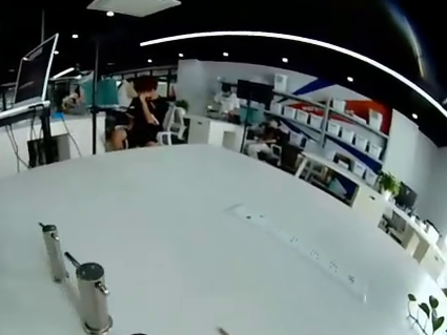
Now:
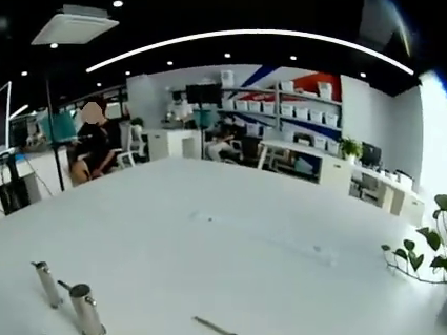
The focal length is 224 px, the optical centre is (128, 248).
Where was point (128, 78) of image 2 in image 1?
[181, 60]
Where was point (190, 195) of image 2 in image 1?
[229, 188]
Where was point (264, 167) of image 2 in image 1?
[301, 179]
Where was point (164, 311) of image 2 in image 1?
[184, 314]
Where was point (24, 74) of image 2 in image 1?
[75, 36]
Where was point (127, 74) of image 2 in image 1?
[180, 56]
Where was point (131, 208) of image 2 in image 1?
[165, 187]
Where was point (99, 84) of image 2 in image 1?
[150, 60]
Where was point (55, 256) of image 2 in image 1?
[68, 223]
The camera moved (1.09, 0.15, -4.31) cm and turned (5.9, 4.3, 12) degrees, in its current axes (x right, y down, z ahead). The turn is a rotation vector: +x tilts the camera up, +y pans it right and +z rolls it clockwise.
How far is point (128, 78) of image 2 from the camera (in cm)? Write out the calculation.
Match in image 1: (181, 60)
Lens distortion: too large to triangulate
Estimated depth ≈ 462.8 cm
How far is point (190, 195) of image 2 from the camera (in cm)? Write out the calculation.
Match in image 1: (229, 188)
Lens distortion: too large to triangulate
Estimated depth ≈ 54.1 cm
